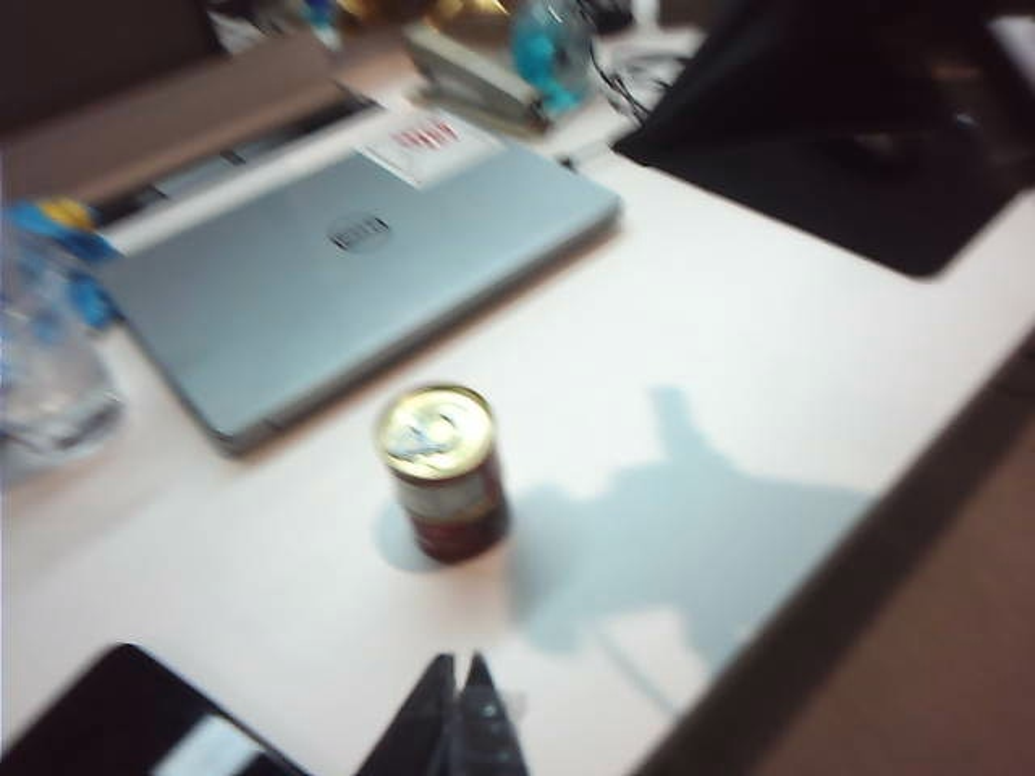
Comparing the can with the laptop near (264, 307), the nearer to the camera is the can.
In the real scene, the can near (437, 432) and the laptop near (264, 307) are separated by 8.4in, point to point.
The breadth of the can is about 2.0in.
